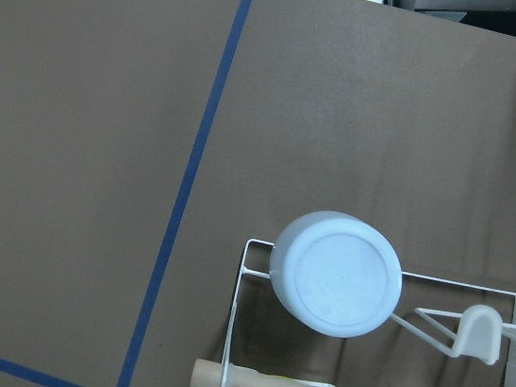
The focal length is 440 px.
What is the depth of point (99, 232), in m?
0.382
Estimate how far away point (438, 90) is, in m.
0.383
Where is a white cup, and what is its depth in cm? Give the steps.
Location: (335, 270)
Edge pixels: (309, 326), (361, 222)
Size in the image = √((361 - 309)² + (326 - 222)²) = 116 px
Actual size ≈ 5.7 cm
Depth = focal length · actual size / size in the image = 440 · 5.7 / 116 = 21.6 cm
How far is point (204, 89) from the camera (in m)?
0.394
